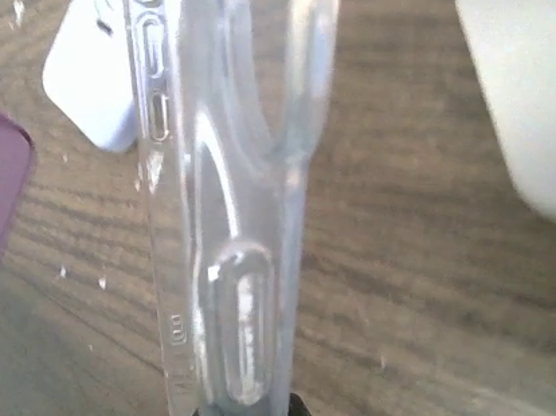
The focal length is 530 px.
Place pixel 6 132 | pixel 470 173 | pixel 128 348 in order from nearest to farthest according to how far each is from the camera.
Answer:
pixel 6 132, pixel 470 173, pixel 128 348

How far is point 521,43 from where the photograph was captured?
129 mm

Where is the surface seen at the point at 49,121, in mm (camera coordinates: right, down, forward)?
(-121, -46, 272)

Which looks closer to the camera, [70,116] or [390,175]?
[390,175]

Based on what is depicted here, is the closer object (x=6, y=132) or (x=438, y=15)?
(x=6, y=132)

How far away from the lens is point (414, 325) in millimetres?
147

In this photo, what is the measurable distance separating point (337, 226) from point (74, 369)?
0.152 metres

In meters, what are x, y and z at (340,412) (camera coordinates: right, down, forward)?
(0.019, 0.062, 0.156)

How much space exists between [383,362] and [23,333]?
0.203 m

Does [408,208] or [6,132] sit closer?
[6,132]

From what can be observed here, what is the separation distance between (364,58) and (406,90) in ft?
0.061

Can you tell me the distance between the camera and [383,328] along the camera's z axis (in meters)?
0.152

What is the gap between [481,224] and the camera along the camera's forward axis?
14.0 centimetres

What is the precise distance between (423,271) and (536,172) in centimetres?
3.9

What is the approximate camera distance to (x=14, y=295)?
0.904 feet

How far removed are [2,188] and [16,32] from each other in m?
0.231

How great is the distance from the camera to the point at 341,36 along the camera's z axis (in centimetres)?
17.1

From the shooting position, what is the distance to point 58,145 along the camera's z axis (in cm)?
26.3

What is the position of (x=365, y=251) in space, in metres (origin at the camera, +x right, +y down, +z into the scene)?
(0.026, 0.013, 0.158)

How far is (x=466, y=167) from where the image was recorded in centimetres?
14.4

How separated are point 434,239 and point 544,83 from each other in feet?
0.152

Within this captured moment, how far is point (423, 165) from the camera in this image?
0.495ft

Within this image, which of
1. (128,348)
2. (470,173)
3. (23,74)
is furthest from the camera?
(23,74)
